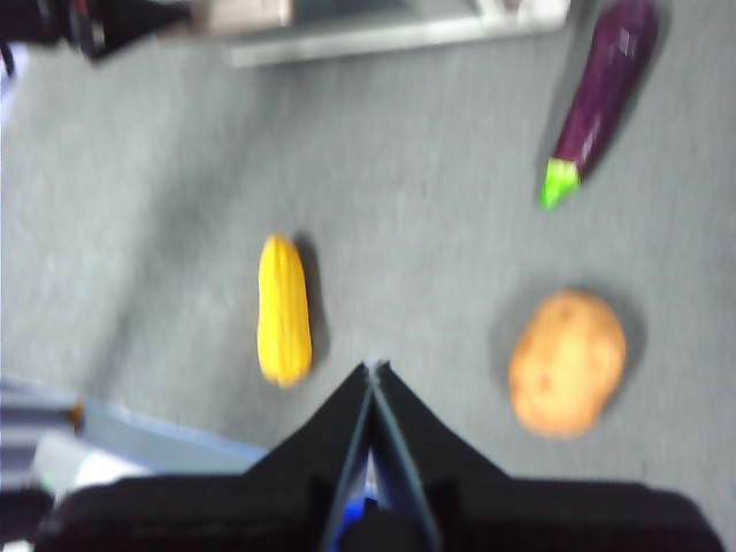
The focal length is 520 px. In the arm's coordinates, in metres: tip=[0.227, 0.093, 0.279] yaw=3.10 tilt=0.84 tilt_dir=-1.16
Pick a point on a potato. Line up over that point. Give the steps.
Potato: at (569, 362)
Going straight down, the gripper lands at: (544, 437)
Error right in the picture ≈ 0.028 m
Error up in the picture ≈ 0.039 m
Picture right, in the arm's axes = (cos(yaw), sin(yaw)) = (cos(3.10), sin(3.10)) = (-0.999, 0.042)
Picture up, in the arm's axes = (-sin(yaw), cos(yaw)) = (-0.042, -0.999)
Move = error right * picture right + error up * picture up = 0.028 * (-0.999, 0.042) + 0.039 * (-0.042, -0.999) = (-0.030, -0.038) m
Target = tip + move = (0.227, 0.093) + (-0.030, -0.038) = (0.197, 0.055) m
Length of the move = sqrt((-0.030)^2 + (-0.038)^2) = 0.048 m
Lined up before moving (within 0.02 m)? 0.048 >= 0.02, so no
